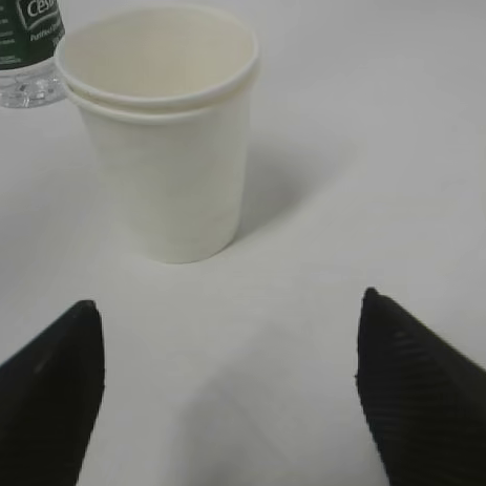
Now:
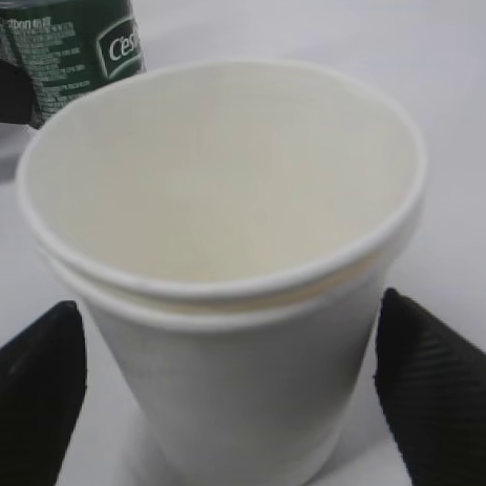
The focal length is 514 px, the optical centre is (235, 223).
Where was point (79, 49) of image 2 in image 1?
[3, 7]
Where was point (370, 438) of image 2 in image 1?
[259, 220]
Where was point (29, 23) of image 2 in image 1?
out of view
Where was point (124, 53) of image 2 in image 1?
[40, 10]
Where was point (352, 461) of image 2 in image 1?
[249, 234]
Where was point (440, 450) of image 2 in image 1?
on the gripper
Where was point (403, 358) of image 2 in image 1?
on the gripper
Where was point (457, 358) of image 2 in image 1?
on the gripper
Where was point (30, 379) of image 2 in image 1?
on the gripper
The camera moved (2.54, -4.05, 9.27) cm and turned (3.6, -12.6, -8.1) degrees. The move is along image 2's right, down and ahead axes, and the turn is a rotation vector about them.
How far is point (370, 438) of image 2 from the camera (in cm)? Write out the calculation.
Same point in image 1: (259, 220)
Lens distortion: small
Without the rotation = (259, 220) rotated by (-3.6, 12.6, 8.1) degrees = (373, 265)
Disparity in y = 265 − 438 = -173 px
Pixels from centre = 265 − 223 = 42 px
Depth = (focal length × move down − pixels from centre × move ahead) ÷ disparity = (514 × (-4.05) − 42 × 9.27) ÷ (-173) = (-2081.7 − 389.34) ÷ (-173) = -2471.04 ÷ (-173) = 14.3 cm
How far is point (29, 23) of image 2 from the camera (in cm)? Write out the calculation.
Same point in image 1: out of view, so can't triangulate
Depth by eye ≈ 23.1 cm
